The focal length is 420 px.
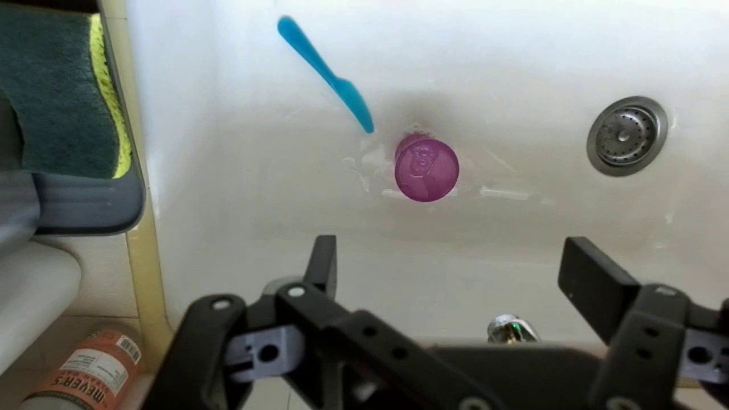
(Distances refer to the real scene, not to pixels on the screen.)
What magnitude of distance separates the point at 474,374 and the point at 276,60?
49.6 centimetres

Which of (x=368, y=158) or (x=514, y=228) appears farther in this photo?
(x=514, y=228)

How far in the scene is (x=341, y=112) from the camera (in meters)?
0.541

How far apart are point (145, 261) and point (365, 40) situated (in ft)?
1.155

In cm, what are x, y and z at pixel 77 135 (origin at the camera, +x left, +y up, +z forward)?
(20.8, 5.1, 30.0)

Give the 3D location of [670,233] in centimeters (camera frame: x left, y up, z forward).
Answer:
(-45.8, -4.1, 63.3)

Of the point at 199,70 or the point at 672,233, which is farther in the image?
the point at 672,233

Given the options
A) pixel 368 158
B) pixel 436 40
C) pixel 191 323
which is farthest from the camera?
pixel 368 158

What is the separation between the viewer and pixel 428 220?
23.71 inches

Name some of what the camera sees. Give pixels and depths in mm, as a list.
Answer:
- tap [511, 328]: 240 mm

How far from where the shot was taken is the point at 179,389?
0.265 feet

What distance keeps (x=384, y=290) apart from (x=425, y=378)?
0.532 m

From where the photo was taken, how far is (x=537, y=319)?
569mm

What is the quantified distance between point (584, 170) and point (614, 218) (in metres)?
0.096

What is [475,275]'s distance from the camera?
61.3 cm

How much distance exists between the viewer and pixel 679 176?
602 millimetres

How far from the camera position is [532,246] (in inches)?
24.47

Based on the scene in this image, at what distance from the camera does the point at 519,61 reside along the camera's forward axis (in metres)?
0.530
